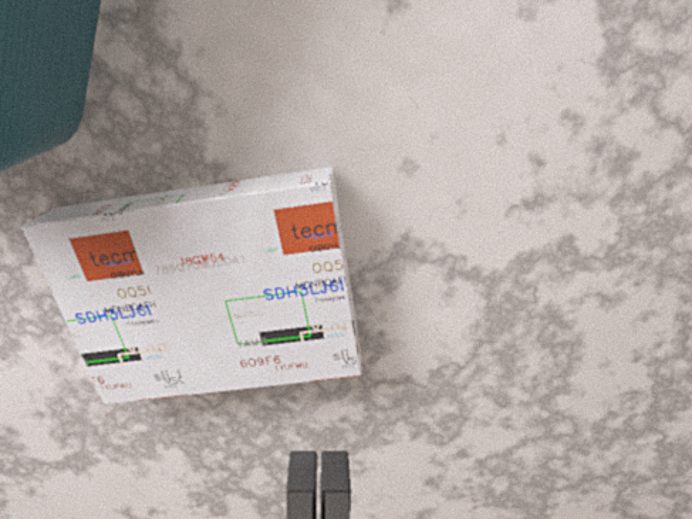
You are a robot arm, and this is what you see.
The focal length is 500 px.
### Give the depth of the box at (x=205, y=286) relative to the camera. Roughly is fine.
Roughly 24 centimeters

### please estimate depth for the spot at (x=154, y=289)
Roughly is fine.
Roughly 24 centimeters

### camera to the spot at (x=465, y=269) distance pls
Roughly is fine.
Roughly 26 centimeters

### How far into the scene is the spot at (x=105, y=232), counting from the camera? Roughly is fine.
Roughly 22 centimeters

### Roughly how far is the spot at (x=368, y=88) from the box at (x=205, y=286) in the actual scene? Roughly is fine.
Roughly 12 centimeters

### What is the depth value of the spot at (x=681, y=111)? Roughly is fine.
Roughly 23 centimeters

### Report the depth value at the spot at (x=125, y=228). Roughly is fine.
Roughly 22 centimeters

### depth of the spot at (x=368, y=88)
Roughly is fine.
Roughly 22 centimeters

